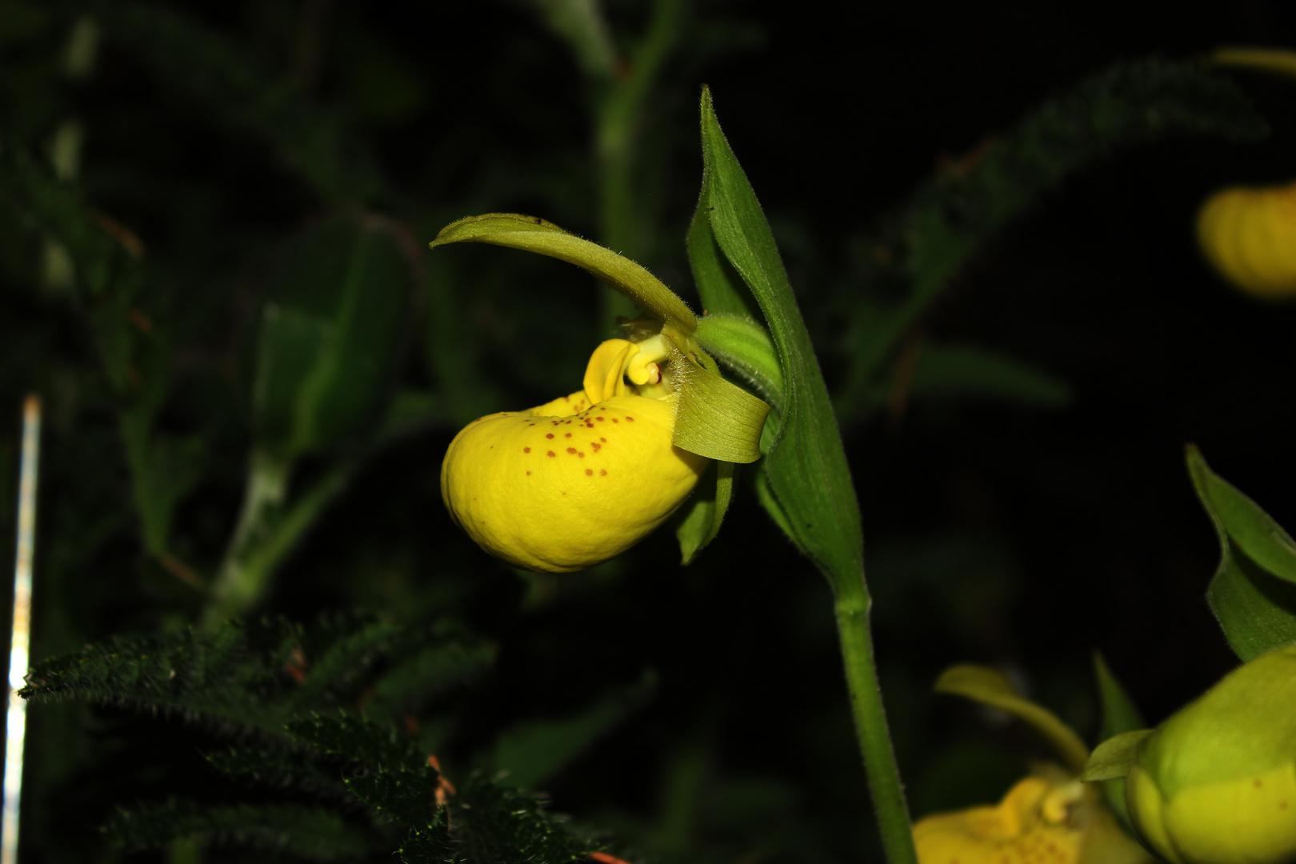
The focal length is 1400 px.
For the green stem at (249, 538) and the arching green sepal at (572, 254), whose distance to the camera is larger?
Answer:
The green stem.
Distance from the arching green sepal at (572, 254) to the lady's slipper pouch at (598, 426) (meters)?
Answer:
0.019 meters.
Can u tell how long the pointed green leaf at (806, 391) is
Answer in meters.
Answer:
0.056 meters.
Measure the width of the green stem at (249, 538) from the image. Answer in meters.
Answer:
0.005 meters.
Please give distance of the pointed green leaf at (806, 391) from the green stem at (249, 538). Answer in meters.
Answer:
0.109 meters.
